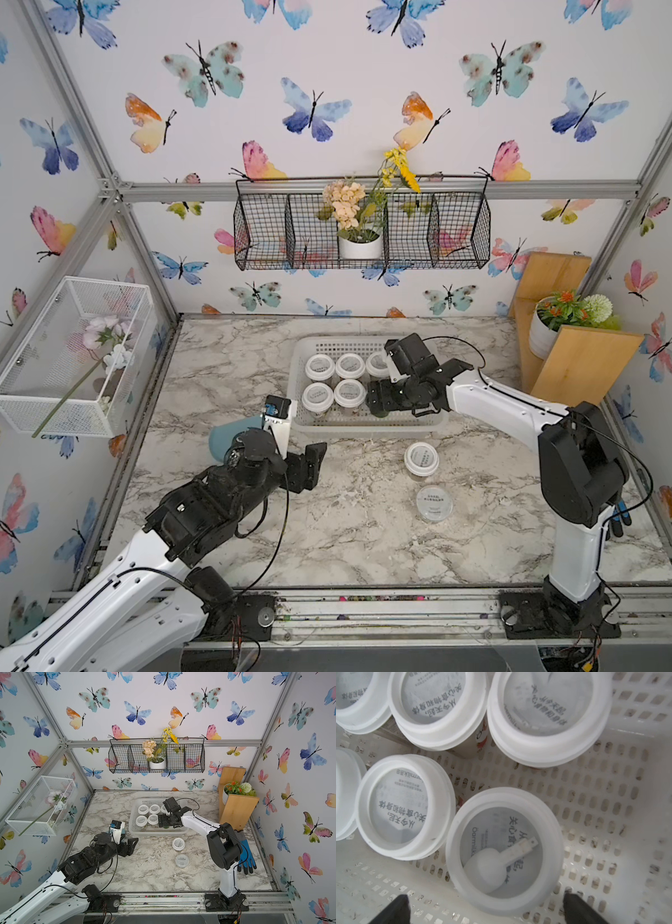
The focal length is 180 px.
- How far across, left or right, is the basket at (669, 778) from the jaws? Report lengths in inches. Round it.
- 6 inches to the right
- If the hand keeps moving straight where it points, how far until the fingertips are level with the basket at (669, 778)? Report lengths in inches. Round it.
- approx. 3 inches
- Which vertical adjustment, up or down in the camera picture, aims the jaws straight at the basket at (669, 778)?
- up
